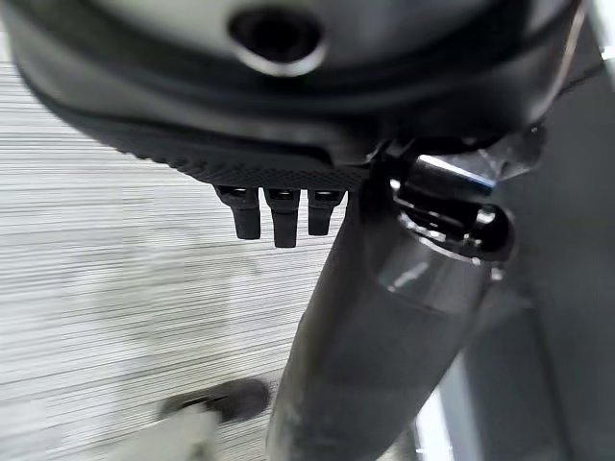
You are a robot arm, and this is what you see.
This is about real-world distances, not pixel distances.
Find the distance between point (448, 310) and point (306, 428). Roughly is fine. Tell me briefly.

Straight line: 8 cm.

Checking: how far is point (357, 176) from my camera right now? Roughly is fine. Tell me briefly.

Close to 8 cm.

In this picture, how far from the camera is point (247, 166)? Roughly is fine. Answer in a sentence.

I'd say 8 cm.

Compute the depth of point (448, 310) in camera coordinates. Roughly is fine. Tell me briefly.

Around 8 cm.

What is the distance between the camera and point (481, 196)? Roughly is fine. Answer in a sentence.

It's 7 cm away.

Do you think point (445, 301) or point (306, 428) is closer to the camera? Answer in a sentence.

The nearer one is point (445, 301).

